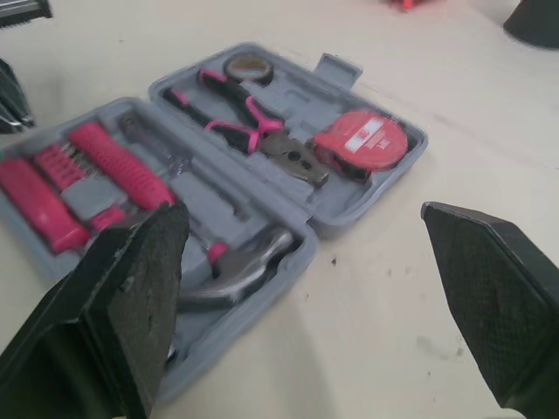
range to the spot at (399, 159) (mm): 235
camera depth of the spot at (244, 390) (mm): 150
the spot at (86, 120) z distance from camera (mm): 239
